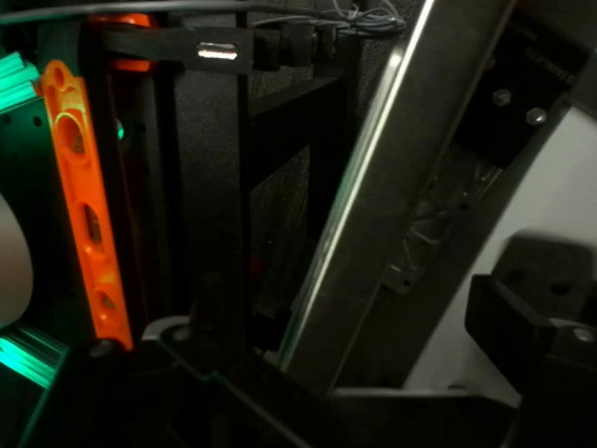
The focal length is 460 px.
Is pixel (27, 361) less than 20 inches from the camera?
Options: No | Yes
Yes
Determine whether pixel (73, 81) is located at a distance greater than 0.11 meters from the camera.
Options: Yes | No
Yes
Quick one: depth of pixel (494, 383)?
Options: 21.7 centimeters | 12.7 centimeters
21.7 centimeters
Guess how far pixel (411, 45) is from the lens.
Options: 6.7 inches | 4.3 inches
4.3 inches
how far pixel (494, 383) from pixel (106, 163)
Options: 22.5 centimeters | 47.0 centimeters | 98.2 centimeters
22.5 centimeters
